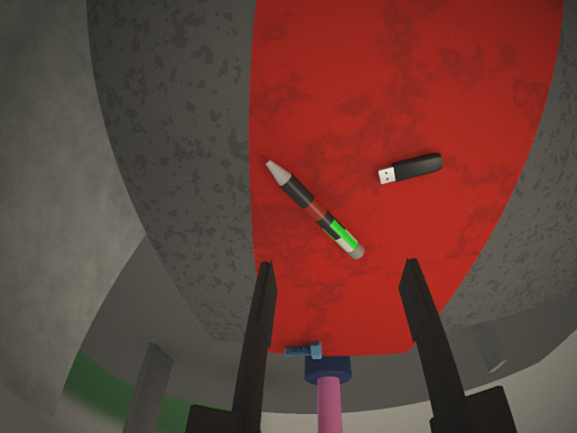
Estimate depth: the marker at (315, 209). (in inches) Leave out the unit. 7.6
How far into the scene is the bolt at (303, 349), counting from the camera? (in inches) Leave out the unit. 13.2
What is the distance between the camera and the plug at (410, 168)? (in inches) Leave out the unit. 6.7
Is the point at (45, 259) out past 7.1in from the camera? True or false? True
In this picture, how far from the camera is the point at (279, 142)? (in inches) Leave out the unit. 7.0
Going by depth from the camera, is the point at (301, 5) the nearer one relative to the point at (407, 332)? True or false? True
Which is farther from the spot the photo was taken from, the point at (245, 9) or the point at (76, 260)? point at (76, 260)
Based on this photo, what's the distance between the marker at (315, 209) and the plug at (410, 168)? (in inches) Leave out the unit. 3.2
